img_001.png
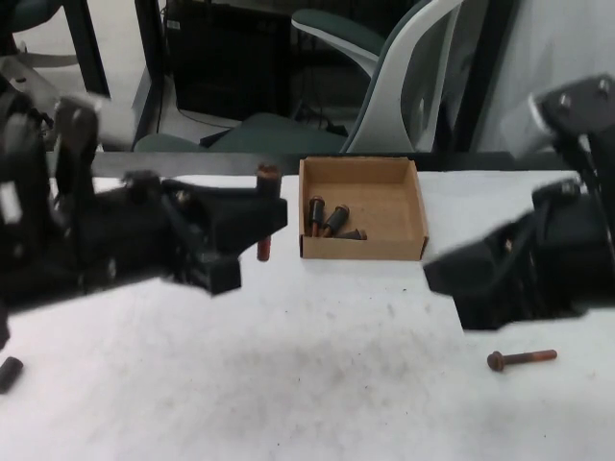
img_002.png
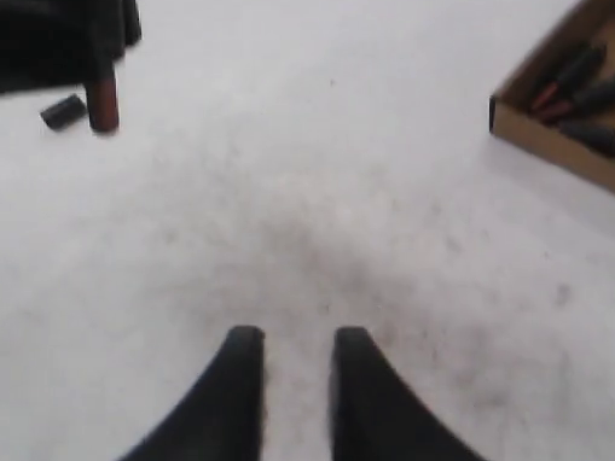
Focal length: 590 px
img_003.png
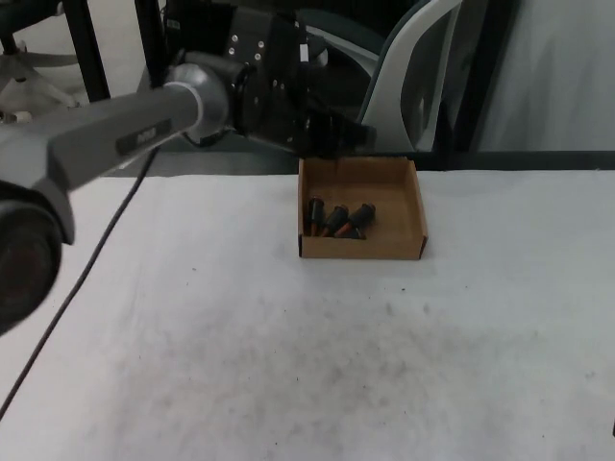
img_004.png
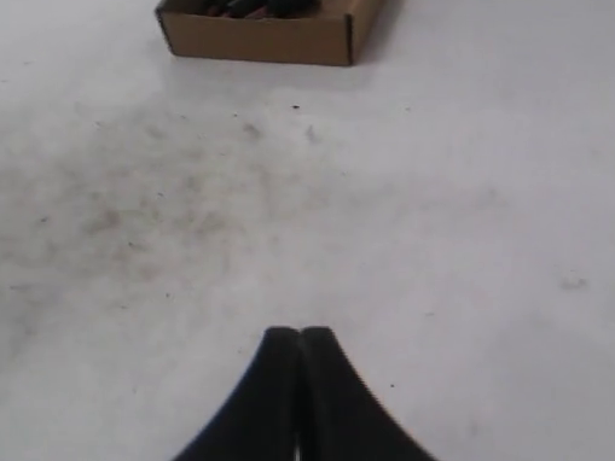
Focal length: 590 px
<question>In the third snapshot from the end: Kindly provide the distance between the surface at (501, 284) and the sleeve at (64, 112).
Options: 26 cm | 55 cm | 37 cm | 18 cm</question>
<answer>37 cm</answer>
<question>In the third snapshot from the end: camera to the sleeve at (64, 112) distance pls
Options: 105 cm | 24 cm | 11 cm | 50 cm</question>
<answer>50 cm</answer>
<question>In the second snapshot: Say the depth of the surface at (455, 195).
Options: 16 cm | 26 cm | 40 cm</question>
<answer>40 cm</answer>
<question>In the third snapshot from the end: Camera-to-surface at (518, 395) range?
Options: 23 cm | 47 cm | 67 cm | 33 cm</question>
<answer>33 cm</answer>
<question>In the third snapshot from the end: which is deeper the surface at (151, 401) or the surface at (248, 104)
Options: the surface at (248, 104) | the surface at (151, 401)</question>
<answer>the surface at (248, 104)</answer>
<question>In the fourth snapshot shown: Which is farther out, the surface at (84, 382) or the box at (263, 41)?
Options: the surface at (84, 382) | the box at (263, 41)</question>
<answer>the box at (263, 41)</answer>
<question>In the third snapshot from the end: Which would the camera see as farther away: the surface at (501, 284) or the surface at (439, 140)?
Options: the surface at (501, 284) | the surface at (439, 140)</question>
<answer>the surface at (439, 140)</answer>
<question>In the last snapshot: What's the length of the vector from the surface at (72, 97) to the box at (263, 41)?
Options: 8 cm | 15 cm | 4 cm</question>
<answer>15 cm</answer>
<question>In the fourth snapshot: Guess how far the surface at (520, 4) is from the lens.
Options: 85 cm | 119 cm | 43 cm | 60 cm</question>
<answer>43 cm</answer>
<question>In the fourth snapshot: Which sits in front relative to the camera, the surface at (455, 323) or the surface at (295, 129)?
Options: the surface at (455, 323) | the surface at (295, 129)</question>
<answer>the surface at (455, 323)</answer>
